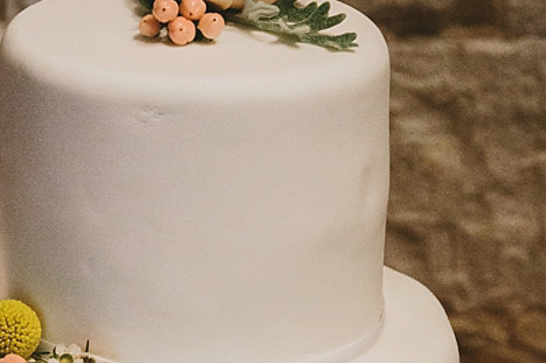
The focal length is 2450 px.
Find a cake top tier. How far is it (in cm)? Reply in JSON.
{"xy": [191, 190], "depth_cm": 92.7}
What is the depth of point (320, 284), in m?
0.956
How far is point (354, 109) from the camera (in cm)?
94.2
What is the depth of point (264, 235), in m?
0.937
